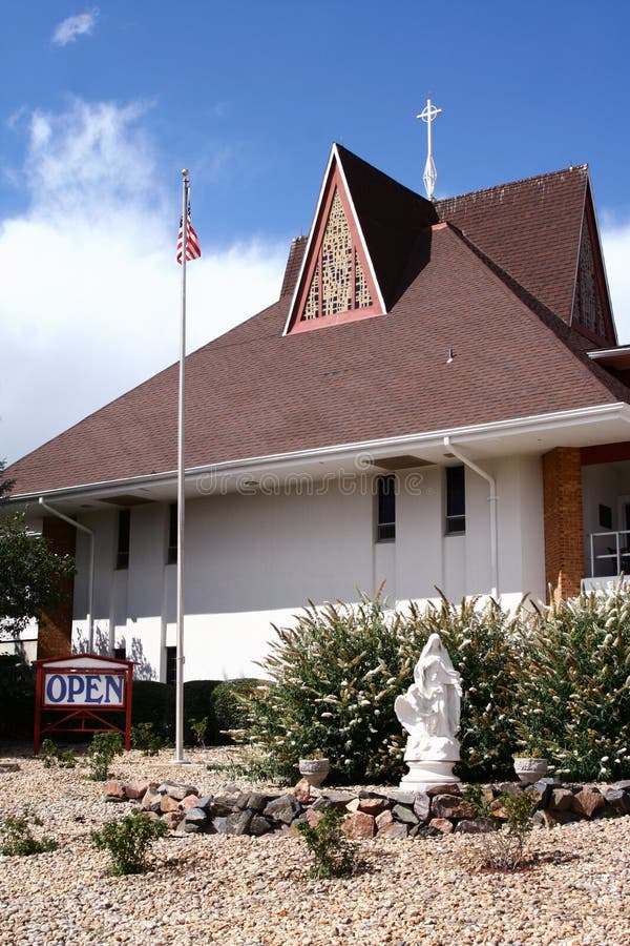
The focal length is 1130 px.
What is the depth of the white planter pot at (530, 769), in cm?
1138.3
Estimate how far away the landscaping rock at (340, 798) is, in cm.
1096.1
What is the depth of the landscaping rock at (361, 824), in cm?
1044.9
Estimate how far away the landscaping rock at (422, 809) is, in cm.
1046.1
